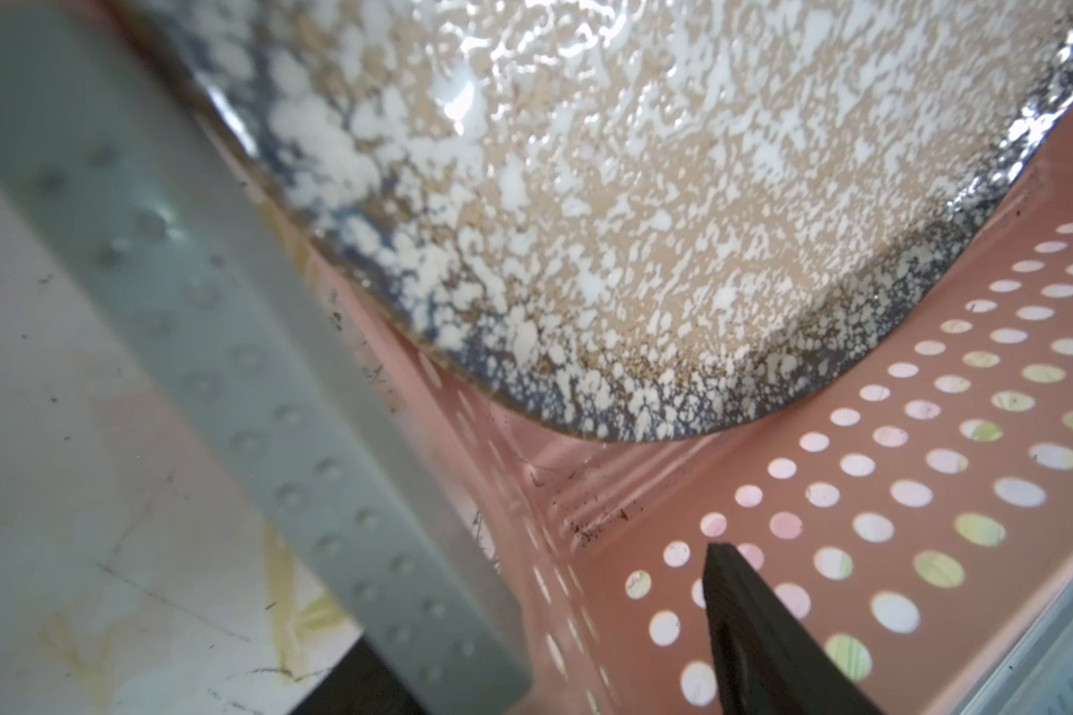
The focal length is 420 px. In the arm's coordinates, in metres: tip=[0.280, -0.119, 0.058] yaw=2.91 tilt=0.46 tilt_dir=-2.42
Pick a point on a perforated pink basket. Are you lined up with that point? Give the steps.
Perforated pink basket: at (919, 502)
Spot straight below the gripper: (545, 483)
Gap right in the image ≈ 0.094 m
Gap up in the image ≈ 0.005 m (measured parallel to the ground, though from here the point appears below the landing spot)
Image right, in the arm's axes = (cos(yaw), sin(yaw)) = (cos(2.91), sin(2.91)) = (-0.973, 0.230)
Image up, in the arm's axes = (-sin(yaw), cos(yaw)) = (-0.230, -0.973)
Move = gap right * image right + gap up * image up = 0.094 * (-0.973, 0.230) + 0.005 * (-0.230, -0.973) = (-0.093, 0.017) m
New position = tip + move = (0.280, -0.119) + (-0.093, 0.017) = (0.187, -0.102) m
Distance to move = sqrt((-0.093)^2 + 0.017^2) = 0.095 m
Lined up (within 0.02 m)? 0.095 >= 0.02, so no
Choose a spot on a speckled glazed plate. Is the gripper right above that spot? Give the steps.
Speckled glazed plate: at (646, 184)
Spot straight below the gripper: (545, 483)
Gap right in the image ≈ 0.016 m
Gap up in the image ≈ 0.082 m
Image right, in the arm's axes = (cos(yaw), sin(yaw)) = (cos(2.91), sin(2.91)) = (-0.973, 0.230)
Image up, in the arm's axes = (-sin(yaw), cos(yaw)) = (-0.230, -0.973)
Move = gap right * image right + gap up * image up = 0.016 * (-0.973, 0.230) + 0.082 * (-0.230, -0.973) = (-0.034, -0.076) m
New position = tip + move = (0.280, -0.119) + (-0.034, -0.076) = (0.246, -0.195) m
Distance to move = sqrt((-0.034)^2 + (-0.076)^2) = 0.083 m
Lined up (within 0.02 m)? 0.083 >= 0.02, so no
